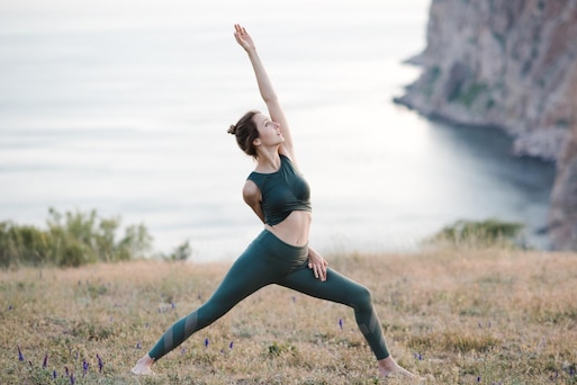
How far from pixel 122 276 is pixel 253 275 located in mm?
5082

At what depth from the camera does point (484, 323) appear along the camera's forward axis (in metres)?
8.40

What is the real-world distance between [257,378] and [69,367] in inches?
62.0

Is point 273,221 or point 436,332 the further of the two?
point 436,332

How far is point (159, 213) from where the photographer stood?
60.4m

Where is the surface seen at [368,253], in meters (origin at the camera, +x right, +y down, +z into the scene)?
(1.24, 0.95, 12.70)

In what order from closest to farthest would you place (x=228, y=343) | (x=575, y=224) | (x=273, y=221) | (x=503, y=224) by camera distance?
(x=273, y=221), (x=228, y=343), (x=503, y=224), (x=575, y=224)

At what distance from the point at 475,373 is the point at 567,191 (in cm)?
5988

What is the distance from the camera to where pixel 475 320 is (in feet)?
28.1

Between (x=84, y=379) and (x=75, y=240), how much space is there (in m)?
10.0

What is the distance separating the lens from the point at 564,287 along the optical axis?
9.80 m

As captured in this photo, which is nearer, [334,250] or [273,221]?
[273,221]

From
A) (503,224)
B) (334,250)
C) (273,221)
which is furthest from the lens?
(503,224)

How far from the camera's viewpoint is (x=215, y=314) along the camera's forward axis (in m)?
6.37

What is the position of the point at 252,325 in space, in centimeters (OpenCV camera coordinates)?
(-37, 137, 840)

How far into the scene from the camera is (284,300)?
9.65 m

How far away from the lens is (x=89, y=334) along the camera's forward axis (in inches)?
309

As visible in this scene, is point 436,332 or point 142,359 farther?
point 436,332

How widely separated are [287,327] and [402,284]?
2409 millimetres

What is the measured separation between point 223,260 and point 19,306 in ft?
16.7

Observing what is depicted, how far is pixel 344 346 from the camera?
25.2ft

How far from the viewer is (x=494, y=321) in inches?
335

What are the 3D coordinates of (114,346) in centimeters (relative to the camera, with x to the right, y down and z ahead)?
(-159, 140, 752)
